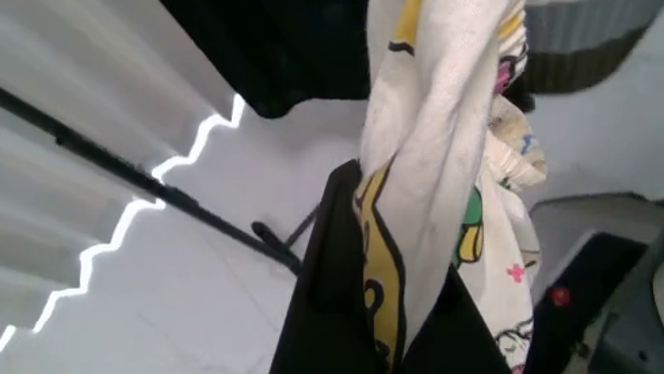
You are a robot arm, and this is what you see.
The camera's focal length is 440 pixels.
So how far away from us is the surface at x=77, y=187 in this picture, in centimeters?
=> 143.6
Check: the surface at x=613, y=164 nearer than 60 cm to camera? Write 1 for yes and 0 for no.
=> 0
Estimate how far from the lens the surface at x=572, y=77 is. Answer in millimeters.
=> 1064
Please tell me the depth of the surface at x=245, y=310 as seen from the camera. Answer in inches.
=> 48.0
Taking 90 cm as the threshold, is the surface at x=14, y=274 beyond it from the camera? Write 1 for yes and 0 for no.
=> 1
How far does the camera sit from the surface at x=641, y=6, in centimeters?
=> 90.3
